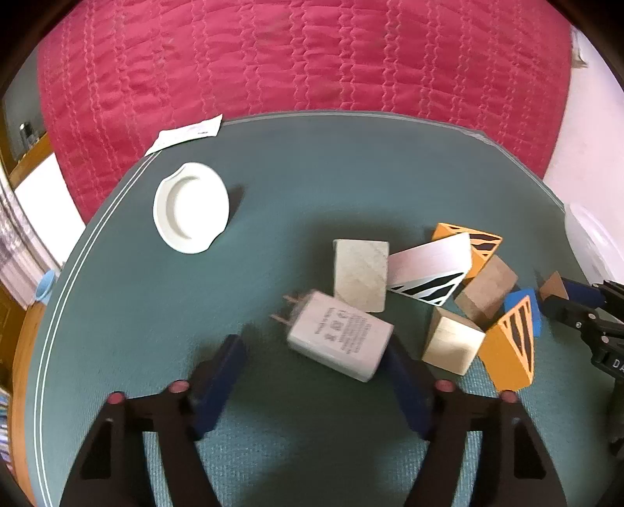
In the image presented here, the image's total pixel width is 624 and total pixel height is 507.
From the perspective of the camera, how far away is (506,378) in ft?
0.295

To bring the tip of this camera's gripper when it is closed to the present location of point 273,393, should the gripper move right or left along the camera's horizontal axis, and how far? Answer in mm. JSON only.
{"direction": "left", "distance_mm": 20}

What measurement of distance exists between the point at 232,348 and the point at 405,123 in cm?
47.6

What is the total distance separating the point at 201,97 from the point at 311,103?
241mm

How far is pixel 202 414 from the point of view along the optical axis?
0.062m

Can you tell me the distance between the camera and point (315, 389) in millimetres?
108

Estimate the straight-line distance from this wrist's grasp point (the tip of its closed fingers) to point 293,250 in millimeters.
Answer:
63

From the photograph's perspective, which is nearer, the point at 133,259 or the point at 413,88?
the point at 133,259

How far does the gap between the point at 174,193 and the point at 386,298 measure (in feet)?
0.514

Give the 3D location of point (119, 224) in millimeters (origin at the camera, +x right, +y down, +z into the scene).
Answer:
(-214, -56, 197)

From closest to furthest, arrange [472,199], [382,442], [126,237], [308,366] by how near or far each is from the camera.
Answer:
1. [382,442]
2. [308,366]
3. [126,237]
4. [472,199]

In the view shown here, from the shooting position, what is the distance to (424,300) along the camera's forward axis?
134 mm

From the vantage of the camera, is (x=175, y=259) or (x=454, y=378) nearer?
(x=454, y=378)

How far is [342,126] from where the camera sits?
336mm

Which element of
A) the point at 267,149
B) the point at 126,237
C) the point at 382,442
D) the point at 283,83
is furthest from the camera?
the point at 283,83

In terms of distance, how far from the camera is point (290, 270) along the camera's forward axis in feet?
0.504

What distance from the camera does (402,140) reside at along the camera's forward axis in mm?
310

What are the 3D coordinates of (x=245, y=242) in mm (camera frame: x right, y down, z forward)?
(-50, -23, 170)

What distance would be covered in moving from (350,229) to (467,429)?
15.2 cm

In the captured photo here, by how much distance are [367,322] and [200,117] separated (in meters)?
0.540

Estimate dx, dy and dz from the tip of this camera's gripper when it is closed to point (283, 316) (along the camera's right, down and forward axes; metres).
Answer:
(-0.017, -0.011, 0.003)

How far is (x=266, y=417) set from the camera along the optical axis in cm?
9.9

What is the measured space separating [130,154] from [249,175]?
0.463 m

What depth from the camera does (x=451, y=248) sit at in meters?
0.118

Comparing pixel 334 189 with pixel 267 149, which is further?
pixel 267 149

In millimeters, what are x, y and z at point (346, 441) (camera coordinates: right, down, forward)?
(15, 77, 91)

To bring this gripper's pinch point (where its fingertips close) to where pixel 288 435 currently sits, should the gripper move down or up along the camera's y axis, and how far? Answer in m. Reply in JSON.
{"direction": "down", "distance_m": 0.040}
